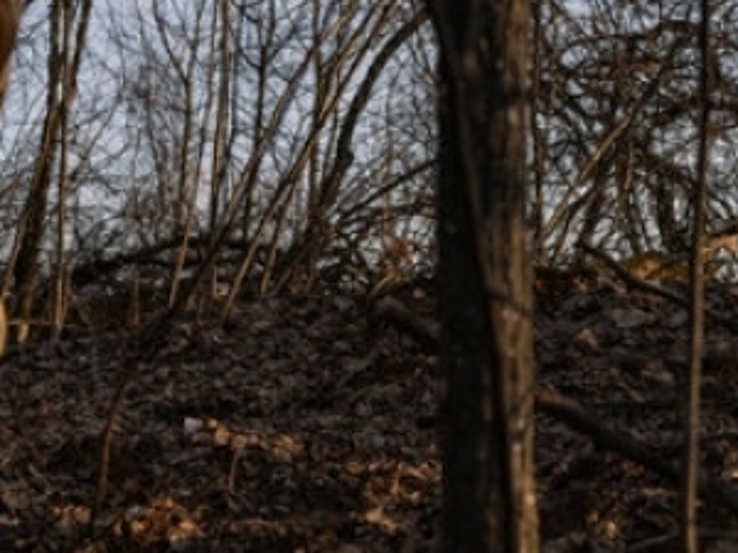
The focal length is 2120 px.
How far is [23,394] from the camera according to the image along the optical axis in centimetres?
794

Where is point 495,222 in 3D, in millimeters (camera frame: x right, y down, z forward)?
(154, -66, 2578)

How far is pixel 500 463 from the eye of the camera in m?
2.58

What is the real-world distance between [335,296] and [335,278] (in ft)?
1.53

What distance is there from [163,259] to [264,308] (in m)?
1.06

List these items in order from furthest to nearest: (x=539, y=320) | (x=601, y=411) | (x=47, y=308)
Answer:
(x=47, y=308)
(x=539, y=320)
(x=601, y=411)

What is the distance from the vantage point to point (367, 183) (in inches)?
370

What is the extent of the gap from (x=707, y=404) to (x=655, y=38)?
2.50m

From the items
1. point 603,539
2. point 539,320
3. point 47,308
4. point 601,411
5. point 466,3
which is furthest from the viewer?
point 47,308

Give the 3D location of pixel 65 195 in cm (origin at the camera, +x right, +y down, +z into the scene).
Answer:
(-127, -35, 913)

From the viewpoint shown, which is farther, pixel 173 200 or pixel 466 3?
pixel 173 200

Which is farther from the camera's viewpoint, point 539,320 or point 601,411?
point 539,320

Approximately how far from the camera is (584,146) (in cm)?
880

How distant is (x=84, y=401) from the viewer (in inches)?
299

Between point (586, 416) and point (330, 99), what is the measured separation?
5.50 m

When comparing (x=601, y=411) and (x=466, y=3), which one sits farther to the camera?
(x=601, y=411)

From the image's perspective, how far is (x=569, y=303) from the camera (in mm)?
8180

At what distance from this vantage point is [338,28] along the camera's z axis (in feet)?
29.5

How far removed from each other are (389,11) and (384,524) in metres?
4.39

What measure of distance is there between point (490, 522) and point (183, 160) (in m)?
6.94

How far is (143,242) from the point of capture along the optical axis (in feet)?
32.7

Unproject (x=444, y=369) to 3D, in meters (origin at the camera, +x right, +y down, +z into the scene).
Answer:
(0.09, 0.12, 2.67)

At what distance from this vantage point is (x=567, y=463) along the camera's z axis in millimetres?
5158
